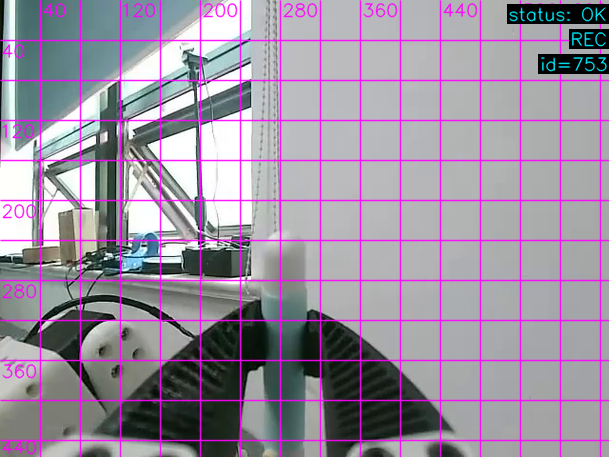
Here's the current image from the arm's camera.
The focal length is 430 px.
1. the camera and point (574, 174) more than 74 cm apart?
No
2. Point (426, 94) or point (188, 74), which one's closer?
Point (426, 94)
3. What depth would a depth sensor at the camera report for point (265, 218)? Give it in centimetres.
71.0 cm
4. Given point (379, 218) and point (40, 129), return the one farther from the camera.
Point (40, 129)
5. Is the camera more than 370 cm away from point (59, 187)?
No
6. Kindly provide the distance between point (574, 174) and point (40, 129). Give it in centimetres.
166.4 cm
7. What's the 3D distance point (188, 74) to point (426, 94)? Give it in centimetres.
71.1 cm
